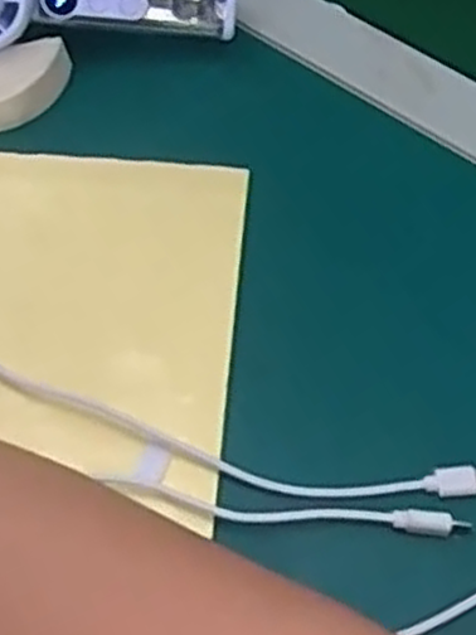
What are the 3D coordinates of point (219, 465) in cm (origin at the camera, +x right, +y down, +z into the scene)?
(-0.7, 5.5, 35.9)

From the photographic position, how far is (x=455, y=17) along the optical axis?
817mm

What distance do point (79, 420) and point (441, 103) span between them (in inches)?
8.87

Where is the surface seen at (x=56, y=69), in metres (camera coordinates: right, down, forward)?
(-0.089, -0.121, 0.435)

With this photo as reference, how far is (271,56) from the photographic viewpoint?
44.6cm

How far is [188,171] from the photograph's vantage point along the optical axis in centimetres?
41.5

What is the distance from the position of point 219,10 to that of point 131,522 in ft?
0.840

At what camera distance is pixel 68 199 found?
0.419 m

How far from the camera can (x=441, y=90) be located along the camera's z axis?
43.5 cm

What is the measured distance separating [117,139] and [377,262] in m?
0.138

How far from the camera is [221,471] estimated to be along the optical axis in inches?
14.10

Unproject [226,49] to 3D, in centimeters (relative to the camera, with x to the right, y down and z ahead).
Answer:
(-0.6, -13.4, 44.5)

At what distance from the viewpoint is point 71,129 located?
0.437 metres

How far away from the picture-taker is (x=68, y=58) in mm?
444

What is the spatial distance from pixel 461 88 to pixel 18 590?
0.986 feet

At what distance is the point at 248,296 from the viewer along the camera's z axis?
1.463ft

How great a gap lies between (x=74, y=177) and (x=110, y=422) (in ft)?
0.406

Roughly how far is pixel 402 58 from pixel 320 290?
0.403ft
